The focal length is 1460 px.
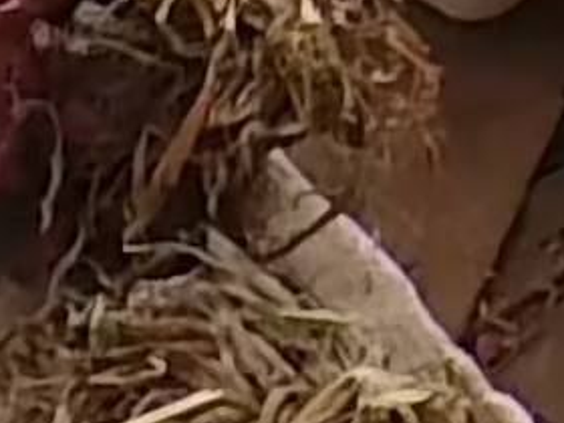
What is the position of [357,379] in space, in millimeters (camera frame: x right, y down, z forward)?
(26, 57, 496)

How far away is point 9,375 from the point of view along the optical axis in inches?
23.51

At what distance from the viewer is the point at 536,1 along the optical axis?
114.7cm

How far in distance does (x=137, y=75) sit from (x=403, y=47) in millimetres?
107

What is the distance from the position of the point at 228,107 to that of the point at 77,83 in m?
0.067

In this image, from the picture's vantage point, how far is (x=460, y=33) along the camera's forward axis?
1148mm

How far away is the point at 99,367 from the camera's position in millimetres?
535

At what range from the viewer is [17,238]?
62.4 cm

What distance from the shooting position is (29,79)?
1.905 feet

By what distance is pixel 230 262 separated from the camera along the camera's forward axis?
54.5cm

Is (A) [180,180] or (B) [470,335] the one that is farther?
(B) [470,335]

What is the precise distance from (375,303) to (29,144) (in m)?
0.162

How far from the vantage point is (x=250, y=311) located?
0.531 m

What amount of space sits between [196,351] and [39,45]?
0.140 m

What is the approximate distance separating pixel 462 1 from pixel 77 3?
585mm

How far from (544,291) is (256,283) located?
1.723ft

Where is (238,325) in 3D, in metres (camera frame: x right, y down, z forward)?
(-0.016, 0.041, 0.528)

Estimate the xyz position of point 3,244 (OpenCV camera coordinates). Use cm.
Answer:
(-12.0, 1.4, 62.5)

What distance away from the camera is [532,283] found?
1.024 metres

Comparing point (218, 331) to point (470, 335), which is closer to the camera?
point (218, 331)

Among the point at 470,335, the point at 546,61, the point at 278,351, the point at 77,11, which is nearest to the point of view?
the point at 278,351

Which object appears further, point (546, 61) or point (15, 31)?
point (546, 61)

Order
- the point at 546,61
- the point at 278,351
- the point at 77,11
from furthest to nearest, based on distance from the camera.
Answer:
1. the point at 546,61
2. the point at 77,11
3. the point at 278,351
